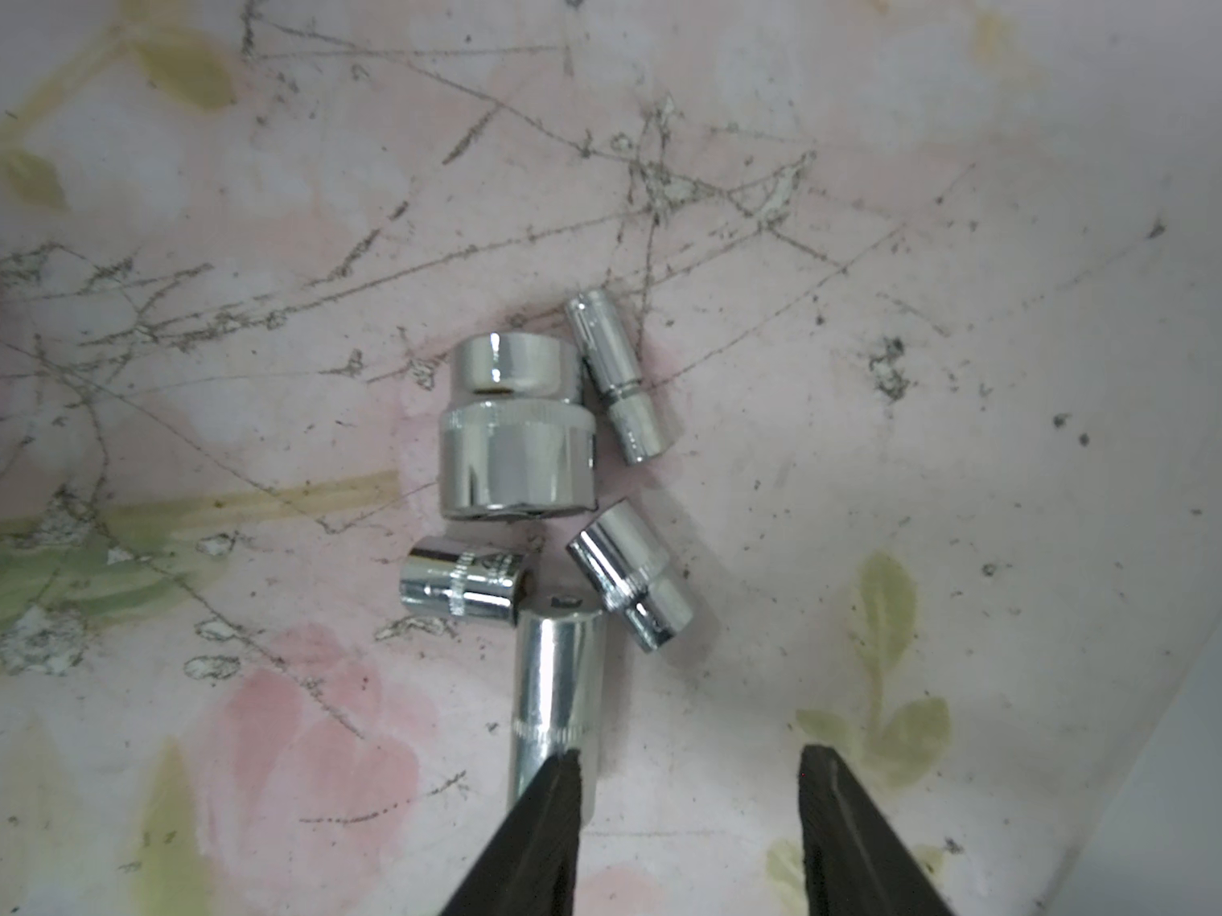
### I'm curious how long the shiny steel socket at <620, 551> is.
The longest visible dimension of the shiny steel socket at <620, 551> is 28 mm.

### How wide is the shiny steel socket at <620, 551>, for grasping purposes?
The real-world width of the shiny steel socket at <620, 551> is close to 17 mm.

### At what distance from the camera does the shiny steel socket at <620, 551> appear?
The shiny steel socket at <620, 551> appears at a camera distance of 114 mm.

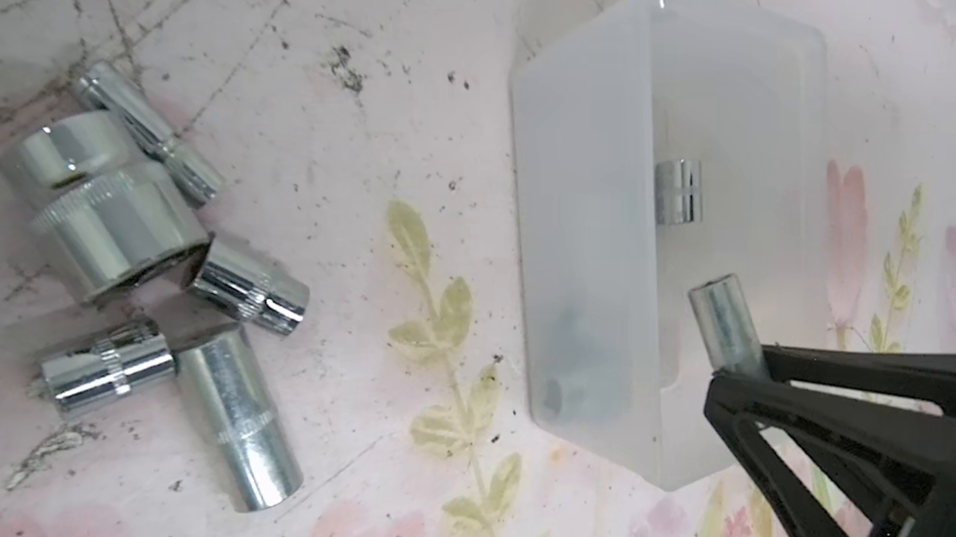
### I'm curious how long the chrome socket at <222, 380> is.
The longest visible dimension of the chrome socket at <222, 380> is 46 mm.

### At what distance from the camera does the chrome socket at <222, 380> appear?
The chrome socket at <222, 380> appears at a camera distance of 170 mm.

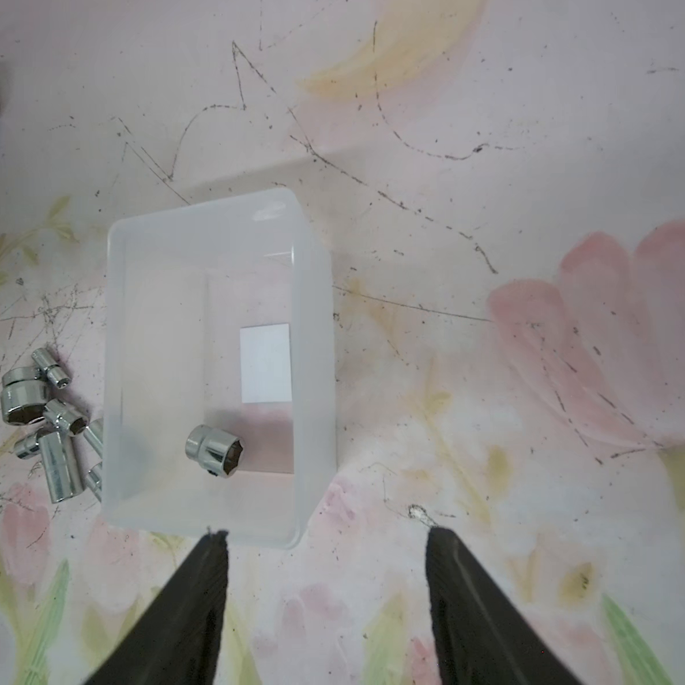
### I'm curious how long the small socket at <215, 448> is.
The longest visible dimension of the small socket at <215, 448> is 35 mm.

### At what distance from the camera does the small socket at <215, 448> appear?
The small socket at <215, 448> appears at a camera distance of 230 mm.

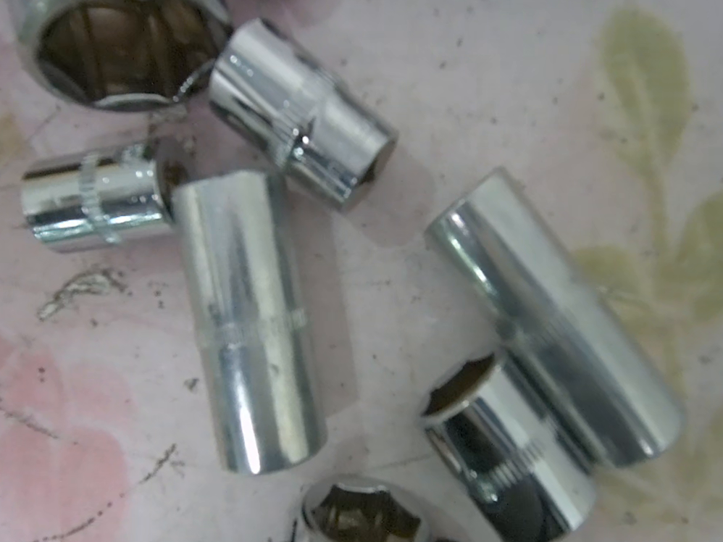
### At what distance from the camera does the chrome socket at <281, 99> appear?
The chrome socket at <281, 99> appears at a camera distance of 77 mm.

